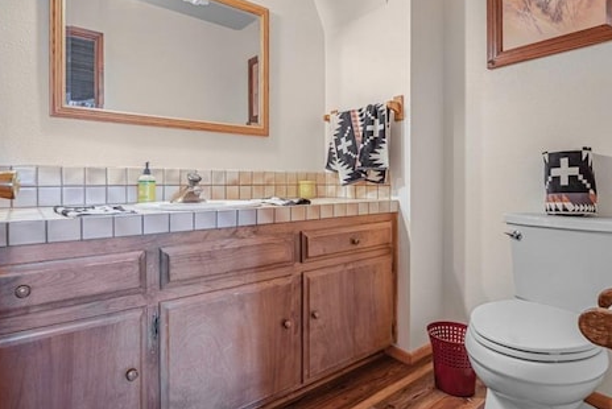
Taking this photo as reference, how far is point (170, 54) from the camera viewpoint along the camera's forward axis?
5.33ft

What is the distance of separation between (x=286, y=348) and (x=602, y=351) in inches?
40.3

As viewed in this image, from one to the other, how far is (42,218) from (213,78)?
109 cm

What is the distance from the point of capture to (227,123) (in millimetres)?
1795

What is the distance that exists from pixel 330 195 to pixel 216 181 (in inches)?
28.9

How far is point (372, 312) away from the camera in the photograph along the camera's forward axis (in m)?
1.74

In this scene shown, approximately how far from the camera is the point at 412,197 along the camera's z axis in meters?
1.79

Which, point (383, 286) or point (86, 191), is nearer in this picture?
point (86, 191)

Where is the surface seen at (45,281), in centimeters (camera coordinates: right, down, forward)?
(-68, 20, 91)

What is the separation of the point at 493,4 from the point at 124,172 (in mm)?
1891

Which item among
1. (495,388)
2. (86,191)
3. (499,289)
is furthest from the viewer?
(499,289)

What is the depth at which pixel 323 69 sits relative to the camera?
2150 millimetres

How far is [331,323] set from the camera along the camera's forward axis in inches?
61.9

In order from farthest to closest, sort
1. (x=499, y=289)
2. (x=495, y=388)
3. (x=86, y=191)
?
(x=499, y=289), (x=86, y=191), (x=495, y=388)

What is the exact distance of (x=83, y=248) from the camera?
969 mm

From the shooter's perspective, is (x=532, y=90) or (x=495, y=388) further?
(x=532, y=90)

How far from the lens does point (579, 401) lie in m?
1.15

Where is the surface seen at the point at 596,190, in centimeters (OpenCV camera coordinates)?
(114, -6, 143)

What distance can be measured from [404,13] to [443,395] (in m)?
1.78

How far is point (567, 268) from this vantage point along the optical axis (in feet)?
4.44

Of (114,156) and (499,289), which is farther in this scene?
(499,289)

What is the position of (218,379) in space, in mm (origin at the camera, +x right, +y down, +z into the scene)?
(-303, 595, 1242)

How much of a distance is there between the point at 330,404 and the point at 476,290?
3.00ft
